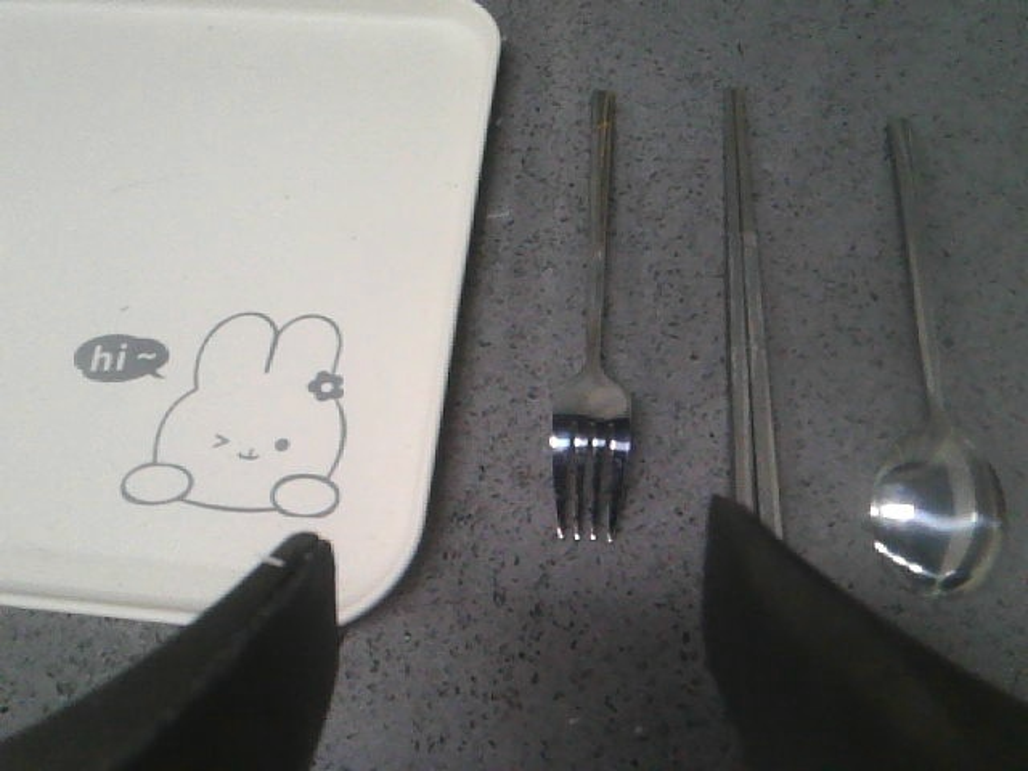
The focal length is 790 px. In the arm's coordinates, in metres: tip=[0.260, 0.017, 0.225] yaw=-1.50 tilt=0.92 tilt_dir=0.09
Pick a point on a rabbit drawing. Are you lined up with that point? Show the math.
Rabbit drawing: at (248, 442)
Spot straight below the gripper: (543, 710)
Offset right in the picture ≈ -0.090 m
Offset up in the picture ≈ 0.079 m
Picture right, in the arm's axes = (cos(yaw), sin(yaw)) = (cos(-1.50), sin(-1.50)) = (0.071, -0.997)
Picture up, in the arm's axes = (-sin(yaw), cos(yaw)) = (0.997, 0.071)
Move = offset right × picture right + offset up × picture up = -0.090 × (0.071, -0.997) + 0.079 × (0.997, 0.071) = (0.072, 0.095) m
Target = tip + move = (0.260, 0.017) + (0.072, 0.095) = (0.332, 0.112) m
Distance to move = √(0.072² + 0.095²) = 0.119 m
Lined up (within 0.02 m)? 0.119 ≥ 0.02, so no
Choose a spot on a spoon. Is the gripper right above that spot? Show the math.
Spoon: at (937, 498)
Spot straight below the gripper: (543, 710)
Offset right in the picture ≈ 0.117 m
Offset up in the picture ≈ 0.055 m
Picture right, in the arm's axes = (cos(yaw), sin(yaw)) = (cos(-1.50), sin(-1.50)) = (0.071, -0.997)
Picture up, in the arm's axes = (-sin(yaw), cos(yaw)) = (0.997, 0.071)
Move = offset right × picture right + offset up × picture up = 0.117 × (0.071, -0.997) + 0.055 × (0.997, 0.071) = (0.063, -0.113) m
Target = tip + move = (0.260, 0.017) + (0.063, -0.113) = (0.323, -0.096) m
Distance to move = √(0.063² + (-0.113)²) = 0.129 m
Lined up (within 0.02 m)? 0.129 ≥ 0.02, so no
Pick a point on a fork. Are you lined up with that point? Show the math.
Fork: at (590, 437)
Spot straight below the gripper: (543, 710)
Offset right in the picture ≈ 0.017 m
Offset up in the picture ≈ 0.077 m
Picture right, in the arm's axes = (cos(yaw), sin(yaw)) = (cos(-1.50), sin(-1.50)) = (0.071, -0.997)
Picture up, in the arm's axes = (-sin(yaw), cos(yaw)) = (0.997, 0.071)
Move = offset right × picture right + offset up × picture up = 0.017 × (0.071, -0.997) + 0.077 × (0.997, 0.071) = (0.078, -0.011) m
Target = tip + move = (0.260, 0.017) + (0.078, -0.011) = (0.338, 0.006) m
Distance to move = √(0.078² + (-0.011)²) = 0.079 m
Lined up (within 0.02 m)? 0.079 ≥ 0.02, so no
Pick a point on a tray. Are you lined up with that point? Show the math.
Tray: at (241, 180)
Spot straight below the gripper: (543, 710)
Offset right in the picture ≈ -0.108 m
Offset up in the picture ≈ 0.188 m
Picture right, in the arm's axes = (cos(yaw), sin(yaw)) = (cos(-1.50), sin(-1.50)) = (0.071, -0.997)
Picture up, in the arm's axes = (-sin(yaw), cos(yaw)) = (0.997, 0.071)
Move = offset right × picture right + offset up × picture up = -0.108 × (0.071, -0.997) + 0.188 × (0.997, 0.071) = (0.180, 0.121) m
Target = tip + move = (0.260, 0.017) + (0.180, 0.121) = (0.440, 0.138) m
Distance to move = √(0.180² + 0.121²) = 0.217 m
Lined up (within 0.02 m)? 0.217 ≥ 0.02, so no
